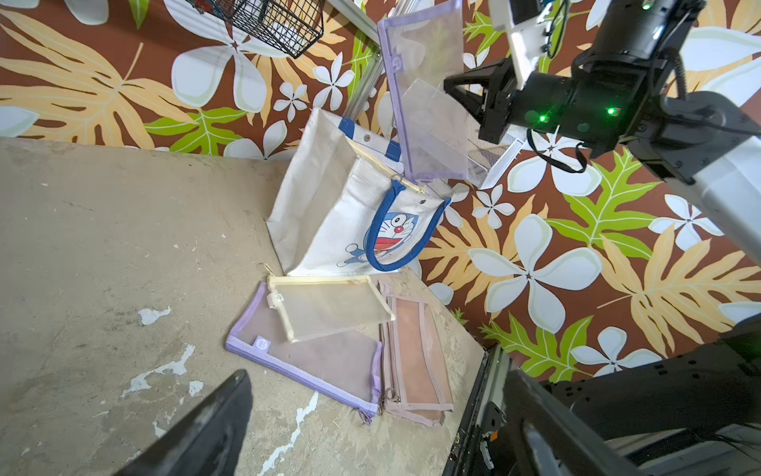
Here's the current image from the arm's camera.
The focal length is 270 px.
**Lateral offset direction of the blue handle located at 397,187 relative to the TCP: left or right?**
Right

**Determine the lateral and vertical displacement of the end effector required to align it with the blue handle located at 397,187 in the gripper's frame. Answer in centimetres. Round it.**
3cm right and 3cm down

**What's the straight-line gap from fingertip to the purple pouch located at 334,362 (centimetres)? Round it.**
34cm

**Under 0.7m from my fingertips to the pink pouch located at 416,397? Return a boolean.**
True

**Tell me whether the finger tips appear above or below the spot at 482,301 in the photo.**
Below

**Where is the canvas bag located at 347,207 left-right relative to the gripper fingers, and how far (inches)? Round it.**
2in left

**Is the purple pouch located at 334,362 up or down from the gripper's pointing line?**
Down

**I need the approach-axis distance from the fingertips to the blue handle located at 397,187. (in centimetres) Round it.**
32cm

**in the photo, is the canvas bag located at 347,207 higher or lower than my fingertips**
Higher

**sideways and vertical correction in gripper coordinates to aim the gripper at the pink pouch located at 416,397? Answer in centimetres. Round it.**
6cm right and 30cm down

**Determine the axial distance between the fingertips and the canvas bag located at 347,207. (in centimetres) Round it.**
33cm

